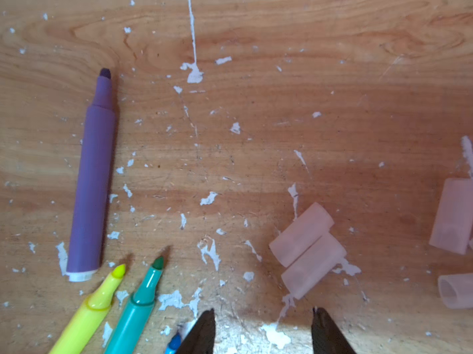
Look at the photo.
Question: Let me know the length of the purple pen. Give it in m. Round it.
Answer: The length of the purple pen is about 0.12 m.

